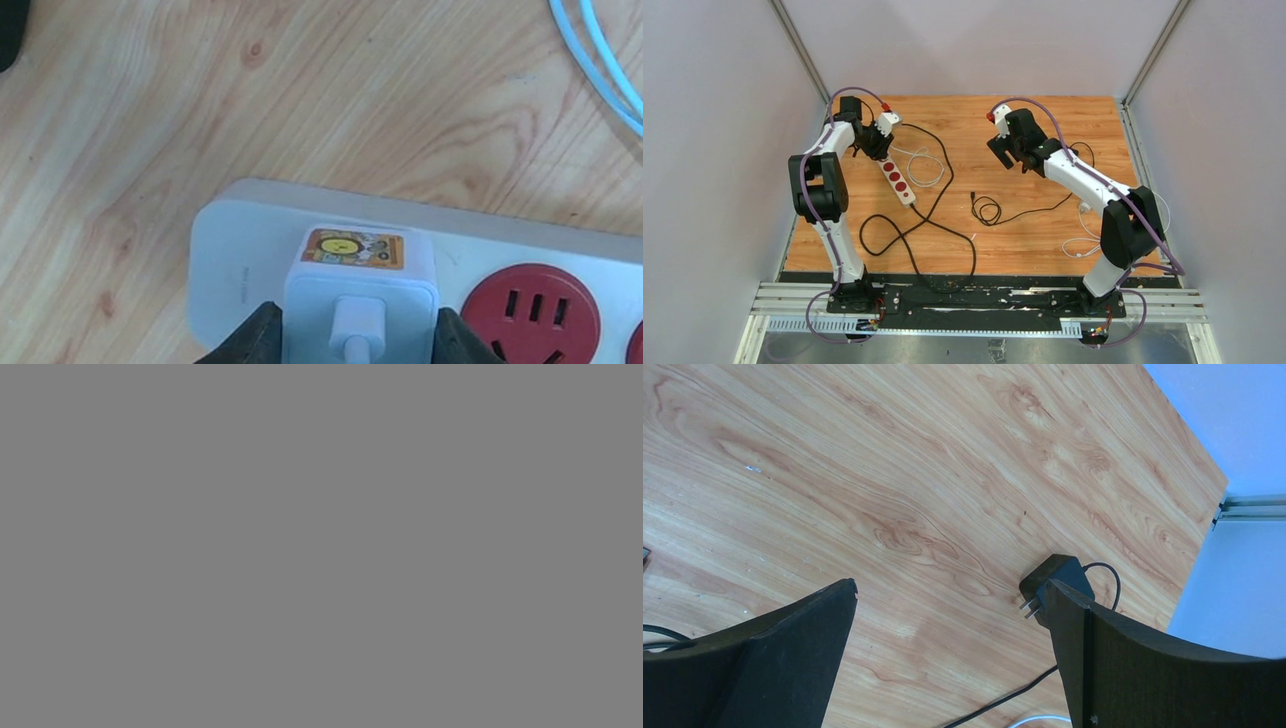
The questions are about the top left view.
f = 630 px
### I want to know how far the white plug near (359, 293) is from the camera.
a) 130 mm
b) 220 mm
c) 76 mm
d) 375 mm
a) 130 mm

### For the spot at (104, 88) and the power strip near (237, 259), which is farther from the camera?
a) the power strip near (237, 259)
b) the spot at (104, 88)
b) the spot at (104, 88)

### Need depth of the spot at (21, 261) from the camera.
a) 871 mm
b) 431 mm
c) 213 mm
c) 213 mm

